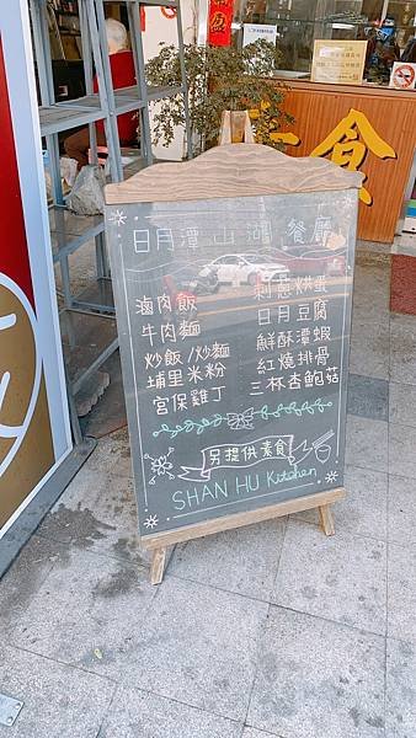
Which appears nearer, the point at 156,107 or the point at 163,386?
the point at 163,386

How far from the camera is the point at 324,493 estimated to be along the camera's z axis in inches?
82.3

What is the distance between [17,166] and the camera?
1885mm

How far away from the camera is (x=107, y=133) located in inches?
103

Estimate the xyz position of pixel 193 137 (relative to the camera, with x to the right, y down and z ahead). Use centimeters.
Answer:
(-12, -200, 493)

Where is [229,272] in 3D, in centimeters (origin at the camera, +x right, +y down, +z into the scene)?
(6, -29, 171)

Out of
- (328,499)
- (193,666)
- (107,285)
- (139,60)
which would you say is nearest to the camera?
(193,666)

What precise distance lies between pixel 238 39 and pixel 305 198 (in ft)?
15.2

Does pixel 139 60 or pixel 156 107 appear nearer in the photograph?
pixel 139 60

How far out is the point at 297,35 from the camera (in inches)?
210

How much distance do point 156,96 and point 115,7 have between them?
13.6ft

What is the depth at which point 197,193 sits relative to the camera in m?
1.62

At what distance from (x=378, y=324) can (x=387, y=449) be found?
4.43 ft

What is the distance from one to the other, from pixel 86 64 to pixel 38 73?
1.46 feet

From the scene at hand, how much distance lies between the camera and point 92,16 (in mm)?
2418

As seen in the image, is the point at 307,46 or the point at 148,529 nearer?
the point at 148,529

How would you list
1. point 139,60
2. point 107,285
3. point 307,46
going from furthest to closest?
point 307,46 > point 107,285 > point 139,60

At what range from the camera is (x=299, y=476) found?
2.04 meters

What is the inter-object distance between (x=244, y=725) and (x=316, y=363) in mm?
1108

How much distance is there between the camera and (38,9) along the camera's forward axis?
2527mm

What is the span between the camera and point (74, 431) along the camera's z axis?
2.59 meters

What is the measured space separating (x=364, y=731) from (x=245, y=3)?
594cm

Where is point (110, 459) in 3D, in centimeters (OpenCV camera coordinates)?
(-44, 41, 259)
